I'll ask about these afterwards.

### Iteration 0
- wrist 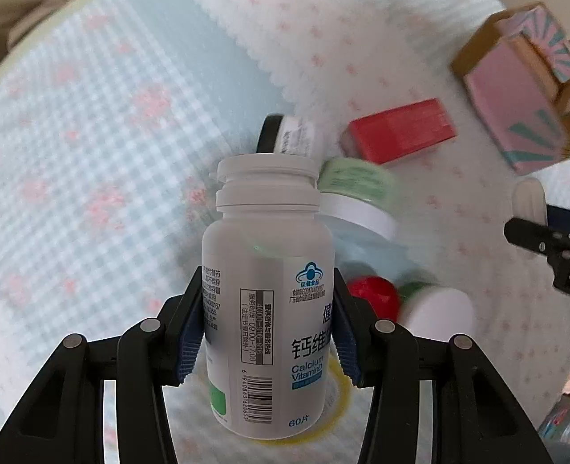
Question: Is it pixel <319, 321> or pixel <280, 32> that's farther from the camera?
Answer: The more distant is pixel <280, 32>.


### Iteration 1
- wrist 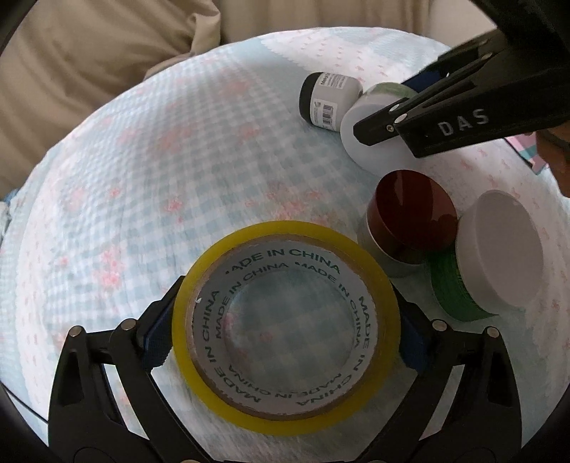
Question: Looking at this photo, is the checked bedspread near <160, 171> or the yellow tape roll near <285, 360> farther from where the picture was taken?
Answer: The checked bedspread.

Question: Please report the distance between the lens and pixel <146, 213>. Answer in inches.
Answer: About 6.8 inches.

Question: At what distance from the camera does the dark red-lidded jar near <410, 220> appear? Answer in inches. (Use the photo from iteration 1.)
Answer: Depth: 3.7 inches.

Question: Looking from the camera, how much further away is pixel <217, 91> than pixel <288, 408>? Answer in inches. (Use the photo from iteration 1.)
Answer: 8.4 inches, approximately.

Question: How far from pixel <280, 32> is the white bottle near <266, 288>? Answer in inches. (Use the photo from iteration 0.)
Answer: Just about 14.4 inches.

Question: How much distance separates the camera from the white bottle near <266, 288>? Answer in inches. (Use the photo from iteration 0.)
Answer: Roughly 3.5 inches.

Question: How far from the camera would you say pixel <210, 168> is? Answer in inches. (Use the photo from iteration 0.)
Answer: 10.8 inches, roughly.

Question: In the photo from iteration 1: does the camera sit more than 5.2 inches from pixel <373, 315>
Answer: No.

